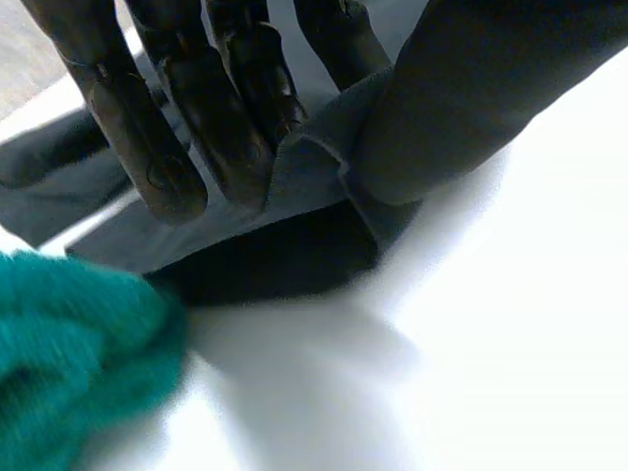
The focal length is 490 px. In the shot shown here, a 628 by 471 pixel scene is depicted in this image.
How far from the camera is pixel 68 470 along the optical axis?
212 mm

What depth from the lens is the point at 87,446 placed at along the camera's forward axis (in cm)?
21.8

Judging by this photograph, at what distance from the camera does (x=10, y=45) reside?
1.988 ft

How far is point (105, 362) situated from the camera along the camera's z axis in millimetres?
197

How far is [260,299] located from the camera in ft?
0.768

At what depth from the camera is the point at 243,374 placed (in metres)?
0.214

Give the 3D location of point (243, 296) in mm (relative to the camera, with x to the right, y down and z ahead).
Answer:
(-35, 30, 239)

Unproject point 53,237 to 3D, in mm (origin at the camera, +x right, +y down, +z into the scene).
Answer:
(-197, 1, 364)

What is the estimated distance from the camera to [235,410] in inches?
8.07

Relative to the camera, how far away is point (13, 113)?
24.96 inches

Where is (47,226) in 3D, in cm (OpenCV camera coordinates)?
(-20.8, -0.7, 37.5)

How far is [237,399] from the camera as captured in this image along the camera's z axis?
208 mm
